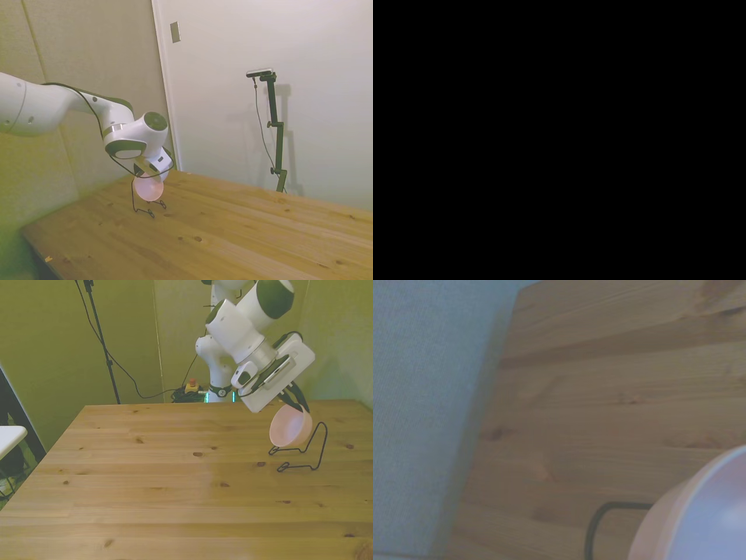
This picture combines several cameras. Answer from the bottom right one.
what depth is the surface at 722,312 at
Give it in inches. 13.6 in
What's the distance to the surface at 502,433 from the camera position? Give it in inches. 20.2 in
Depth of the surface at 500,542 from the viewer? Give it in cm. 43.8 cm
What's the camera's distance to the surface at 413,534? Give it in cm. 57.0 cm
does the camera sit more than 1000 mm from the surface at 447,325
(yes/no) no
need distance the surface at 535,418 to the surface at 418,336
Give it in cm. 25.9 cm
